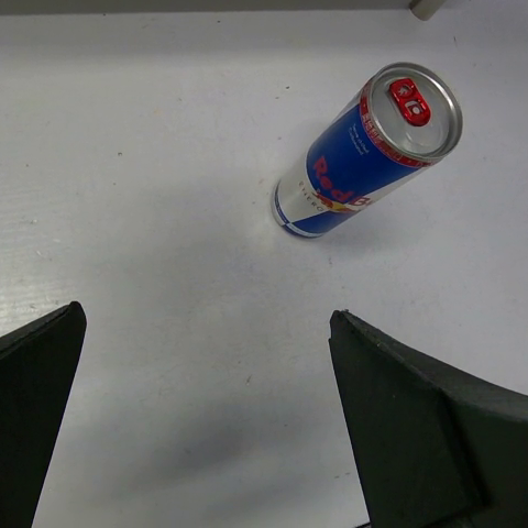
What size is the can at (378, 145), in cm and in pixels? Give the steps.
Real size ≈ 13.4 cm
Edges: (291, 233), (443, 82)
Apparent size = √((443 - 291)² + (233 - 82)²) = 214 px
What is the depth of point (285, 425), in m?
0.288
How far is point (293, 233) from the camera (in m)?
0.317
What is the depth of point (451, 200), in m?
0.366
